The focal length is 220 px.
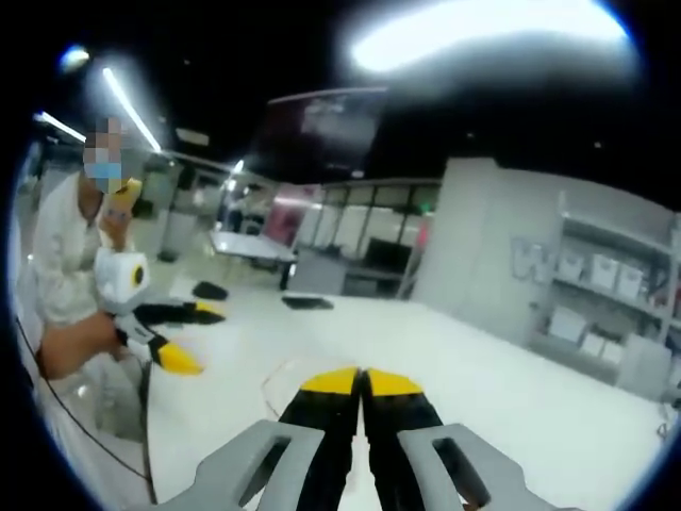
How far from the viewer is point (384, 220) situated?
4.402m

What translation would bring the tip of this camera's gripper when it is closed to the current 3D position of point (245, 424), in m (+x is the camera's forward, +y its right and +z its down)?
(0.063, -0.138, 0.130)

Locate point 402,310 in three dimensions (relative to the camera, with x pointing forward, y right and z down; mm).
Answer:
(1036, 227, 219)

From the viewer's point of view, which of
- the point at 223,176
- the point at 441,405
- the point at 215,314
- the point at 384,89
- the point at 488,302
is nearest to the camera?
the point at 215,314

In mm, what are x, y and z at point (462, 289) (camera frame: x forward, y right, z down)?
(2641, 1371, 319)

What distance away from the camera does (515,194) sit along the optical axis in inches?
90.82

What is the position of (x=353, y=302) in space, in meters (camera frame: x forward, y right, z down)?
(0.925, -0.003, 0.161)

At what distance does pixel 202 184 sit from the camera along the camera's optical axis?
12.535ft

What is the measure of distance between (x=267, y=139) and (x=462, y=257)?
2.625m

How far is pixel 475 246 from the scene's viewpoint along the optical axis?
102.24 inches

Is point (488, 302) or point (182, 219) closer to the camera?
point (488, 302)

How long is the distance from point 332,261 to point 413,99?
2222 mm

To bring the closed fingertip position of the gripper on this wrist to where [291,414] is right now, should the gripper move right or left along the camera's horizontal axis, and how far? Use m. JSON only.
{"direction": "left", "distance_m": 0.033}

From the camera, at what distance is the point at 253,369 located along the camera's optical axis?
0.302 m

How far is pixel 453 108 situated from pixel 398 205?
235.6 cm

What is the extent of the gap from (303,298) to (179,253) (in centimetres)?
329.0

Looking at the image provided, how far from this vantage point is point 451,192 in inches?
113.33

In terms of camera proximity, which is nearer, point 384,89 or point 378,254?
point 384,89

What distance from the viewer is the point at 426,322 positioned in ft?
3.059

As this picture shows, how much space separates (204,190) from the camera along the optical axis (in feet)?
12.729

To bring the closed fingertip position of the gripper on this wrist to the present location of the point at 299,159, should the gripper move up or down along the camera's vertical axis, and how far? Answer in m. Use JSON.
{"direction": "up", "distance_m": 0.426}

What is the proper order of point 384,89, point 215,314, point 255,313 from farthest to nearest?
point 384,89 > point 255,313 > point 215,314

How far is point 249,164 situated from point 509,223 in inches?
112.49

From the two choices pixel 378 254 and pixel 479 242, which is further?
pixel 378 254

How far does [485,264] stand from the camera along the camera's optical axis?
2.506 metres

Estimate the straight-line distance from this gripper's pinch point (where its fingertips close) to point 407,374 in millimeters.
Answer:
366

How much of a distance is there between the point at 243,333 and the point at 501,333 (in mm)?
2727
